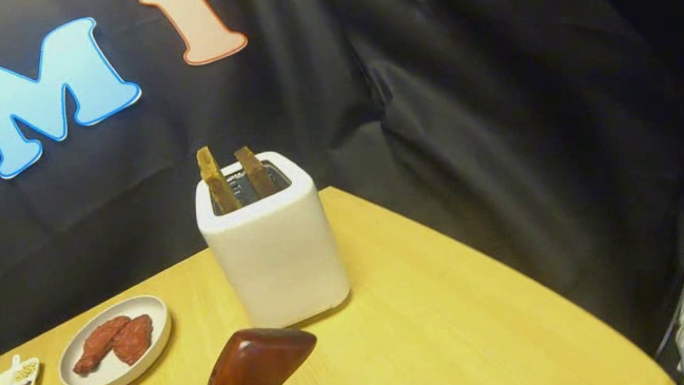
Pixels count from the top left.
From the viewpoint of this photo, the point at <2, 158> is 18 inches away.
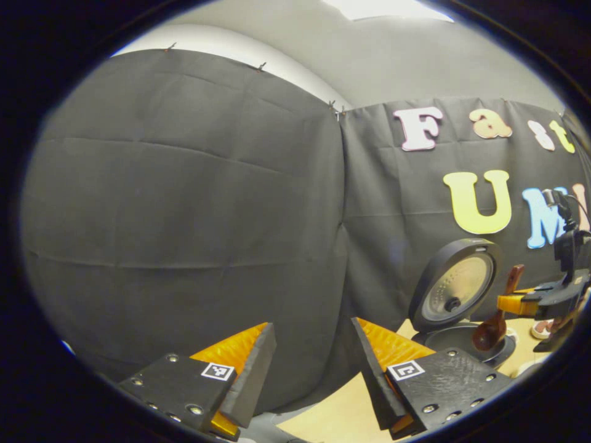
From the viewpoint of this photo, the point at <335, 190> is 41 inches away.
